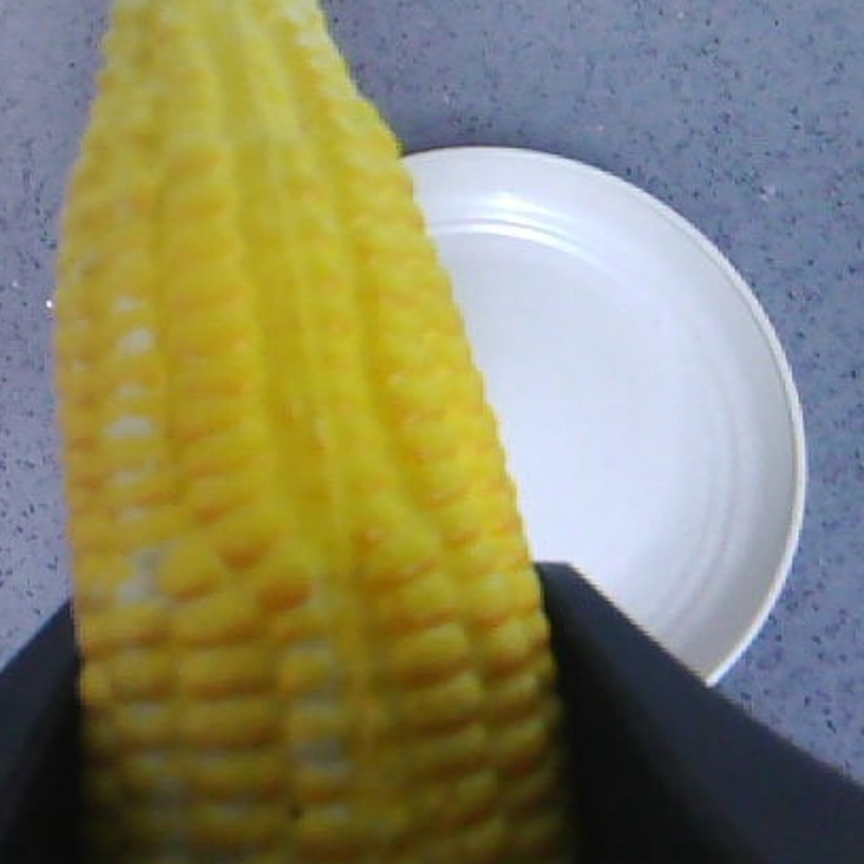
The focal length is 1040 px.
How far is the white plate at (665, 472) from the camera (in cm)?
34.5
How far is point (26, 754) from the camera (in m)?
0.08
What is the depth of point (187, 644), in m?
0.09
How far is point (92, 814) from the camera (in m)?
0.09
